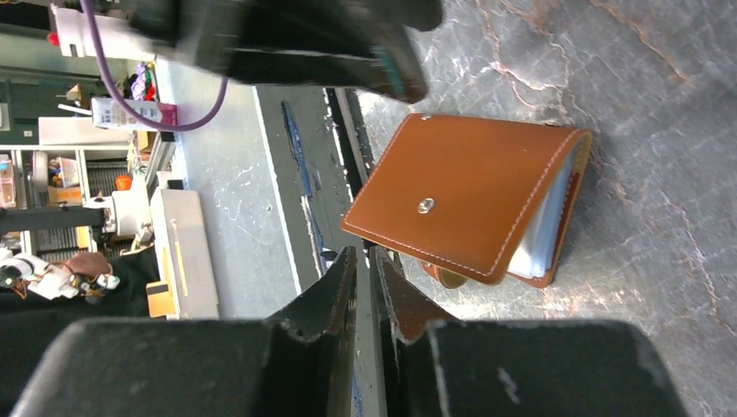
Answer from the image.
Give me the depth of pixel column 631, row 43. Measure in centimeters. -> about 14.5 cm
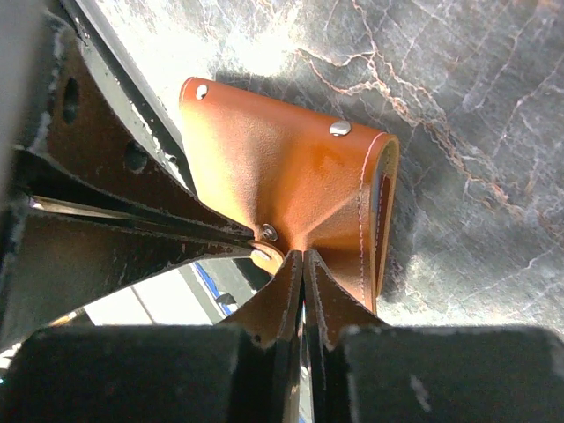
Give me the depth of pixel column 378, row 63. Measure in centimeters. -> about 10.5 cm
